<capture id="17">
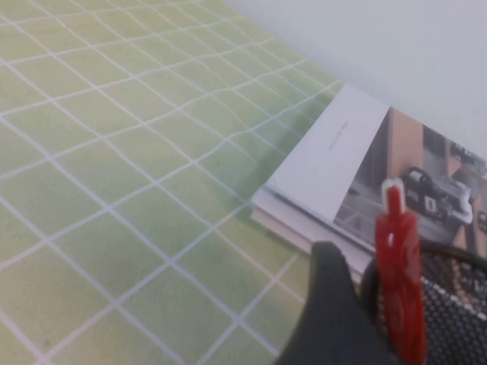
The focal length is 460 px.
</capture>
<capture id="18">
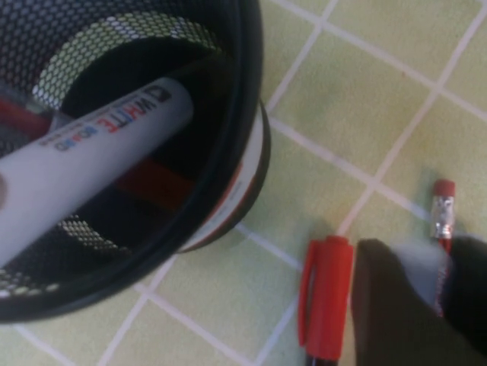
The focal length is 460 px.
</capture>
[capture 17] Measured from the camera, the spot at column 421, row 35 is 0.48 m away.
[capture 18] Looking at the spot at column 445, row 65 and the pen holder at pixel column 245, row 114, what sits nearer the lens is the pen holder at pixel column 245, row 114.
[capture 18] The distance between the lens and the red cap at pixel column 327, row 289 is 0.16 m.
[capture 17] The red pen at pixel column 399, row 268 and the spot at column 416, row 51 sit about 0.41 m from each other.
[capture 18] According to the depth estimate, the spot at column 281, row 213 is 0.17 m from the camera.
